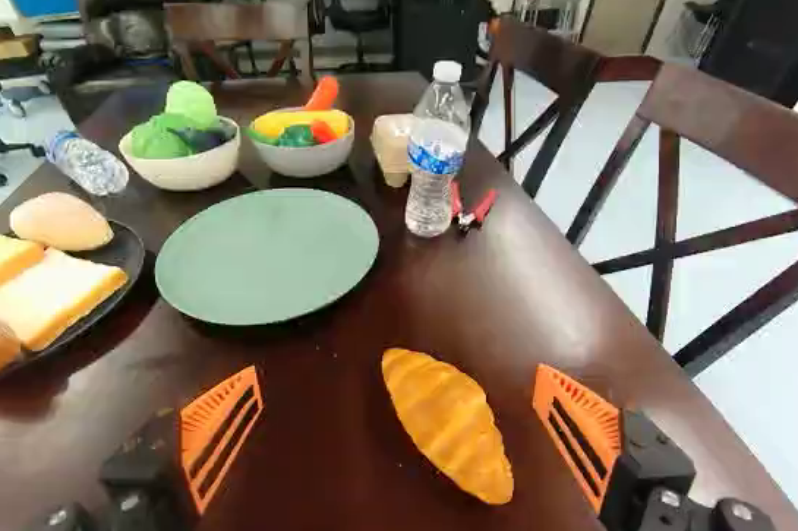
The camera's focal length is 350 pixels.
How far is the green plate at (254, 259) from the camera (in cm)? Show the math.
True span ≈ 25.1 cm
Endpoints: (157, 281), (376, 232)
Apparent span = √((376 − 157)² + (281 − 232)²) = 224 px
Depth = focal length × true span ÷ apparent span = 350 × 25.1 ÷ 224 = 39.2 cm
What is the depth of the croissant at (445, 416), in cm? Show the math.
True span ≈ 11.5 cm
Endpoints: (419, 352), (480, 499)
Apparent span = √((480 − 419)² + (499 − 352)²) = 159 px
Depth = focal length × true span ÷ apparent span = 350 × 11.5 ÷ 159 = 25.3 cm
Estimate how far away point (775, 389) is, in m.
1.125
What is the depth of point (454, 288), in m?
0.399
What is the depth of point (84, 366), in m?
0.323
